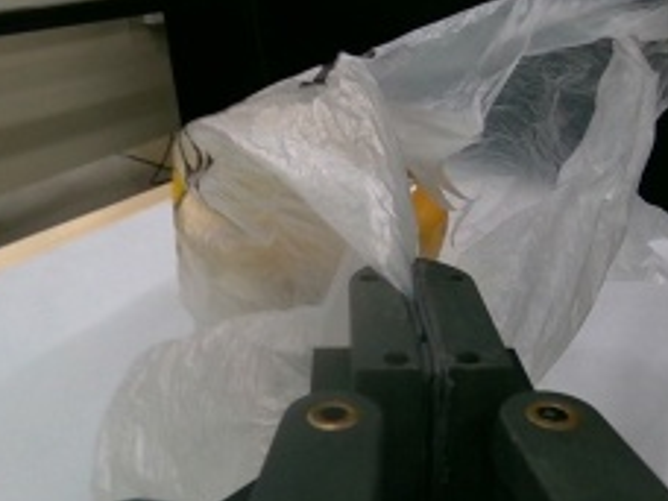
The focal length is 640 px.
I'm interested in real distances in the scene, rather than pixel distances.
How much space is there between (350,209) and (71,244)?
465 mm

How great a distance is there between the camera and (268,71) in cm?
154.2

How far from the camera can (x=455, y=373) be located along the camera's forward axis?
79 millimetres

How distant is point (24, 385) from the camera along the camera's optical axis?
39.7 cm

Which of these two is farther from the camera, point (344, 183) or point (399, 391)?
point (344, 183)

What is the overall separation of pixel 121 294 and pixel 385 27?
1.016m

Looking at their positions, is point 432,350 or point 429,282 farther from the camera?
point 429,282

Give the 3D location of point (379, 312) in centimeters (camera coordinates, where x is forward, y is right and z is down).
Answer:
(9.8, 0.7, 1.0)

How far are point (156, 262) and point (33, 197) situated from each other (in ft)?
5.145

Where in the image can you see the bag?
(297, 186)

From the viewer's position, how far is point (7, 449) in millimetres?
352

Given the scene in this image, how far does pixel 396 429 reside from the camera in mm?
81

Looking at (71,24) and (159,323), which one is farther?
(71,24)

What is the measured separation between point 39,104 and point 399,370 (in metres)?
1.795

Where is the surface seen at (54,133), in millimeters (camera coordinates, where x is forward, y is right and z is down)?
(1718, -747, -311)

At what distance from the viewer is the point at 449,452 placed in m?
0.079

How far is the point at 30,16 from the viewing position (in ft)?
3.865

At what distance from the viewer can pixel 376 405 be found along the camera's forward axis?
73 millimetres
